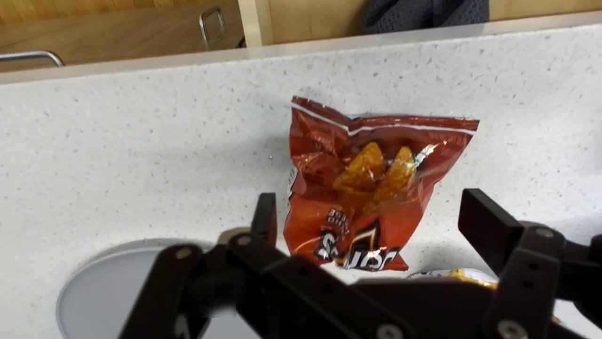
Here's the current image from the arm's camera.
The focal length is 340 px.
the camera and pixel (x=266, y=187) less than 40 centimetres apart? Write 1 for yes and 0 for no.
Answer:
1
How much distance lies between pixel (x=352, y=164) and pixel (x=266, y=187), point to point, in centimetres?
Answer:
8.3 centimetres
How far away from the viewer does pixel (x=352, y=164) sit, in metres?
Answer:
0.215 metres
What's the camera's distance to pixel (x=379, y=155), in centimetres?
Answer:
21.3 centimetres
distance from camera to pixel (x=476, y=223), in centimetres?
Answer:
14.5 centimetres
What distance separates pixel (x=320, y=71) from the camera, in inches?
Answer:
8.7 inches
